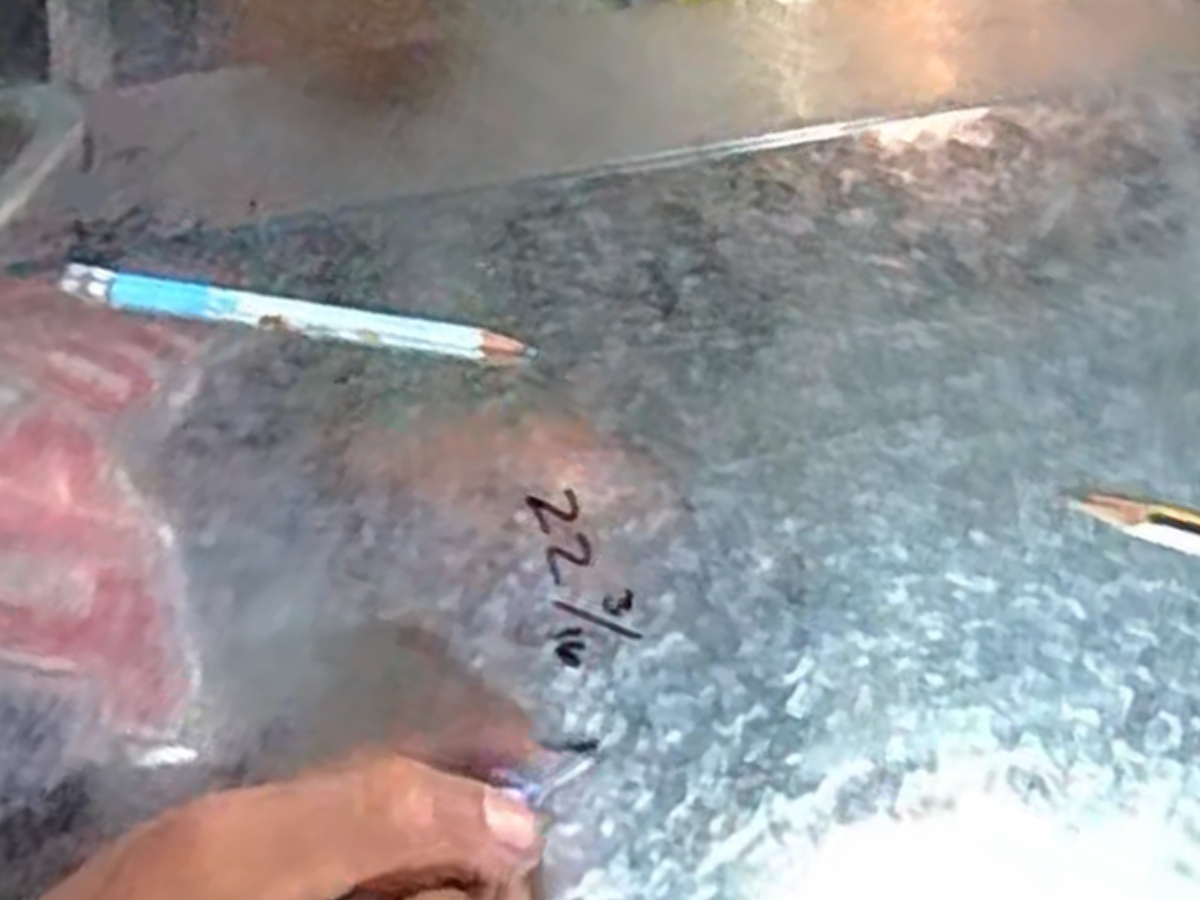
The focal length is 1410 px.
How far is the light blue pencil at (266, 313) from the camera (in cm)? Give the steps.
Opposite edges: (57, 280), (533, 355)
Real size across the view: about 12.3 cm
Apparent size = sqrt((533 - 57)^2 + (355 - 280)^2) = 482 px
Depth = focal length * real size / apparent size = 1410 * 12.3 / 482 = 36.0 cm
